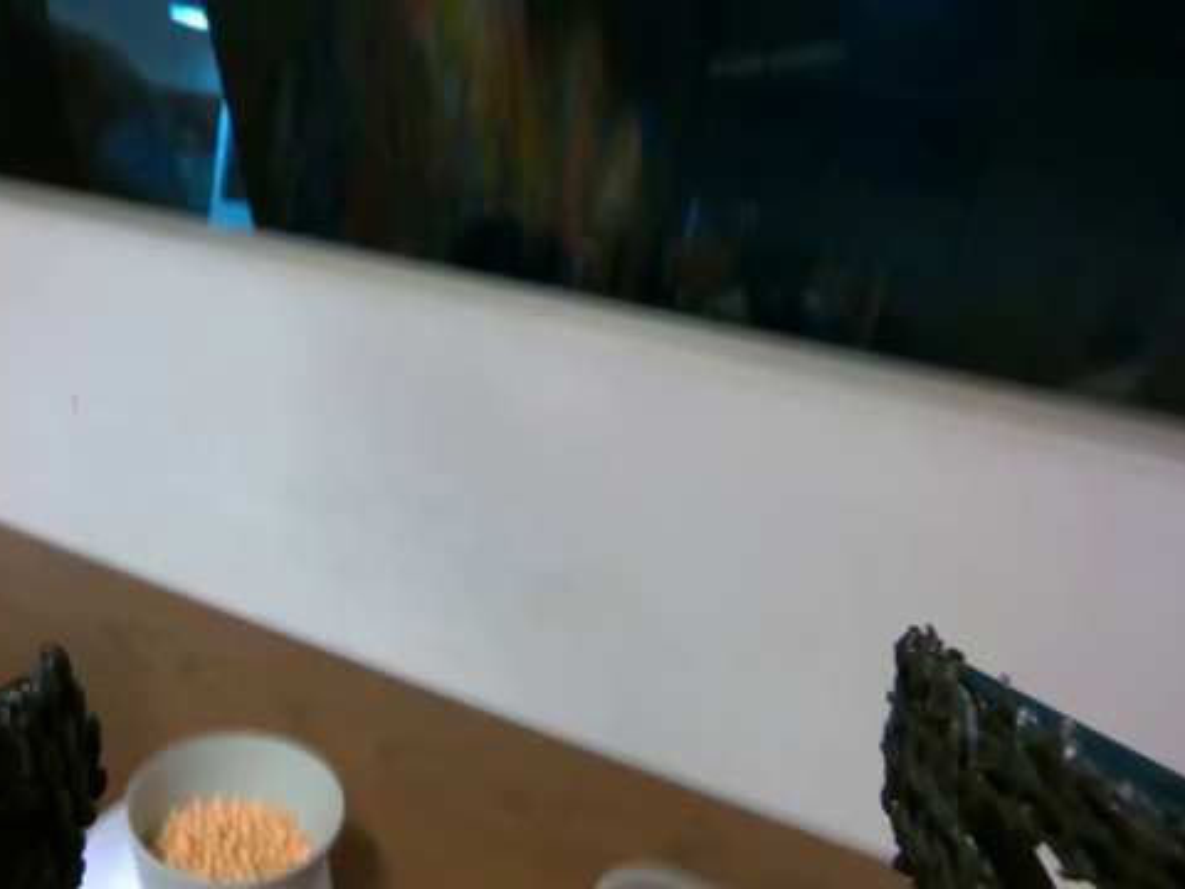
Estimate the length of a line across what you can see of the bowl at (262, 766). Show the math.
True size ≈ 12.3 cm
Edges: (127, 809), (344, 809)
Size in the image = 344 − 127 = 217 px
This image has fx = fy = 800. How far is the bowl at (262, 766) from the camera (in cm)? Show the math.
Depth = focal length × true size ÷ size in the image = 800 × 12.3 ÷ 217 = 45.3 cm
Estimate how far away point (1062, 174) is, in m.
0.576
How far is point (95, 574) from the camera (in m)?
0.864
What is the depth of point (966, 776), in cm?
7.4
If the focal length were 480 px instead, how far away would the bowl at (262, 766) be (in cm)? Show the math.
Depth = focal length × true size ÷ size in the image = 480 × 12.3 ÷ 217 = 27.2 cm
